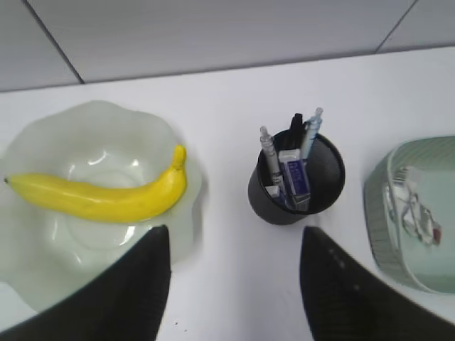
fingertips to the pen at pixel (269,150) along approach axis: 21.1 centimeters
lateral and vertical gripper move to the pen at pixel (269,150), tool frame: 3.5 centimeters to the right and 3.7 centimeters down
